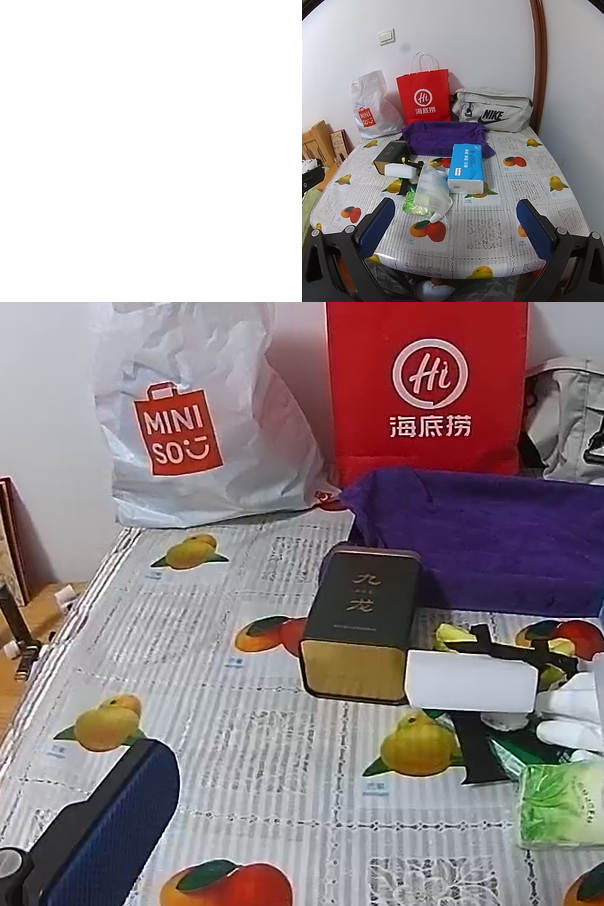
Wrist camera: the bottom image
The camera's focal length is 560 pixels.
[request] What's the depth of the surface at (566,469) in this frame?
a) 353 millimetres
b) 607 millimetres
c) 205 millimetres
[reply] b)
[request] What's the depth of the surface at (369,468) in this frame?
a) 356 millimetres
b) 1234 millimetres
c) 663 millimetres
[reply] c)
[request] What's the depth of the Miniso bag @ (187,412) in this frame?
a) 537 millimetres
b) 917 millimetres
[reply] a)
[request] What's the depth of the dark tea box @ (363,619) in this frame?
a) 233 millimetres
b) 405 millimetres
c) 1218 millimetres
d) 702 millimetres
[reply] b)
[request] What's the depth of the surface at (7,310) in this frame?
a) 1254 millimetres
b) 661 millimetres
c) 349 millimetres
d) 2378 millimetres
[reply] b)
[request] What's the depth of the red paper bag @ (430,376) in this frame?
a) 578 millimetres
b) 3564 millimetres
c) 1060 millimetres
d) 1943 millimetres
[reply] a)
